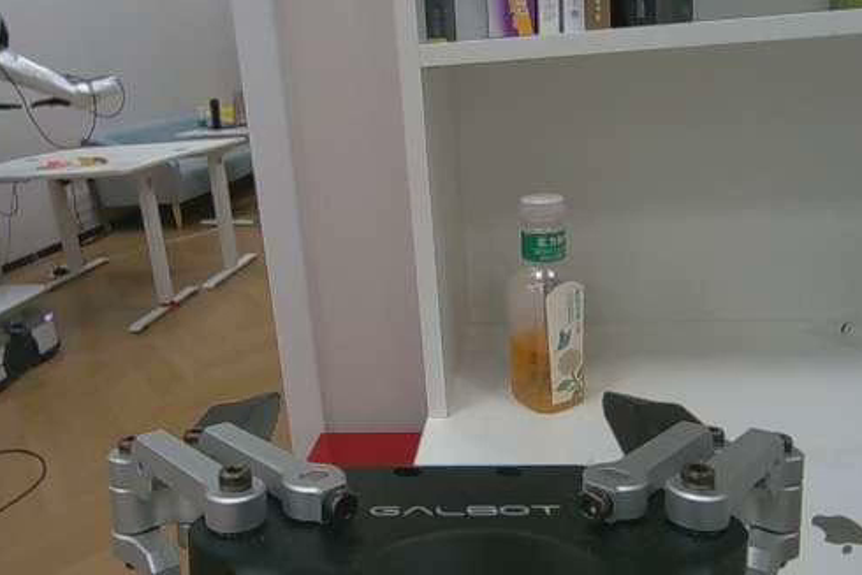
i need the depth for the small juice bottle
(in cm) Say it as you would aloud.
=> sixty-one centimetres
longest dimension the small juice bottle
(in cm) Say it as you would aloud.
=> twenty centimetres
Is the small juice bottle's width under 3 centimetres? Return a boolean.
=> false
